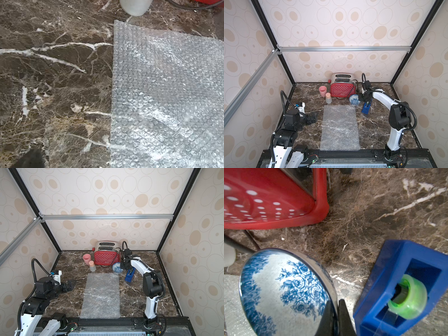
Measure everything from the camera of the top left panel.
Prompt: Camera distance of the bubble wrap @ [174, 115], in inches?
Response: The camera is 14.4 in from the bubble wrap @ [174, 115].

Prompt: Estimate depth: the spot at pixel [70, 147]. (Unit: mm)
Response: Roughly 315 mm from the viewpoint.

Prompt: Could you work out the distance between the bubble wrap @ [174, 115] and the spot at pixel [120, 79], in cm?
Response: I'd say 11.8 cm.

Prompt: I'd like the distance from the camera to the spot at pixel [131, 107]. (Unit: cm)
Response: Close to 34.9 cm.

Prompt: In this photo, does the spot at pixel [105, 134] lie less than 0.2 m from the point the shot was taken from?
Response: No.

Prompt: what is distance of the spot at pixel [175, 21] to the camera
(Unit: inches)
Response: Somewhere near 16.8 in.

